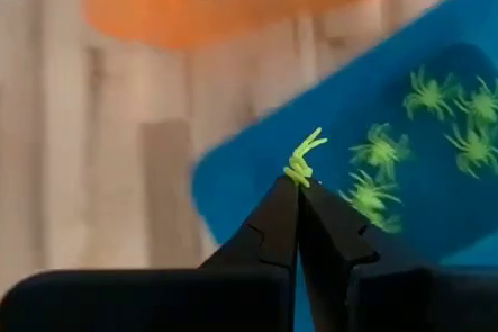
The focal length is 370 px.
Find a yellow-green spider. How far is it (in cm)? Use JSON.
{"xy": [485, 106], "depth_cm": 21.0}
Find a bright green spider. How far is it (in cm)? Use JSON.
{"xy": [479, 152], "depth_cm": 20.9}
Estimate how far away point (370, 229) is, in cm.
7.1
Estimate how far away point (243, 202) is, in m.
0.210
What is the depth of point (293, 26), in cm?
24.5
